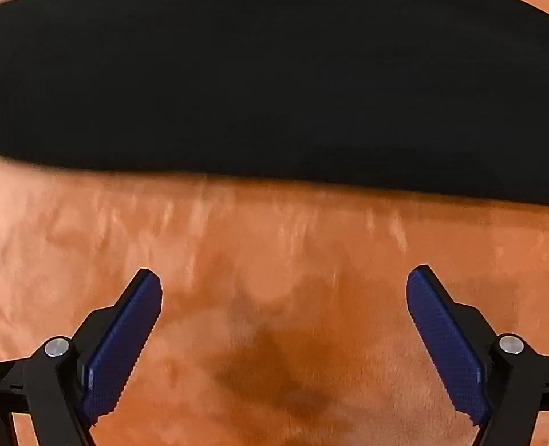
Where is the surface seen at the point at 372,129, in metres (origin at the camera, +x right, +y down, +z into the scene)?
(0.053, -0.050, 0.183)

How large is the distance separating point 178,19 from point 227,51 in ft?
0.170

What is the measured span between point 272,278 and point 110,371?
0.100 metres

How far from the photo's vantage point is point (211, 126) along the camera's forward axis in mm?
190

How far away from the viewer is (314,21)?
0.670 ft

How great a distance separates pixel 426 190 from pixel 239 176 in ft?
0.326

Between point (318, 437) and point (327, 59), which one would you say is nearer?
point (318, 437)

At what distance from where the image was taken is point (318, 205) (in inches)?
7.02

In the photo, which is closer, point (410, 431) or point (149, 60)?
point (410, 431)

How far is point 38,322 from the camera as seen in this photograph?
0.543ft

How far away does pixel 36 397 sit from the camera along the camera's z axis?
0.182 ft

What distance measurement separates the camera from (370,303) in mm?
160

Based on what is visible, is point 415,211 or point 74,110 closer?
point 415,211

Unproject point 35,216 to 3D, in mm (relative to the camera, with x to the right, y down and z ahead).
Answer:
(-152, 0, 188)

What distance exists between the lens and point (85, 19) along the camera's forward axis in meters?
0.224

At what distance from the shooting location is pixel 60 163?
0.197 metres

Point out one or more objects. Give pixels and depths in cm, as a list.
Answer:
- orange plush bed cover [295, 344]: 15.6 cm

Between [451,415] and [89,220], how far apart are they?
21.8cm
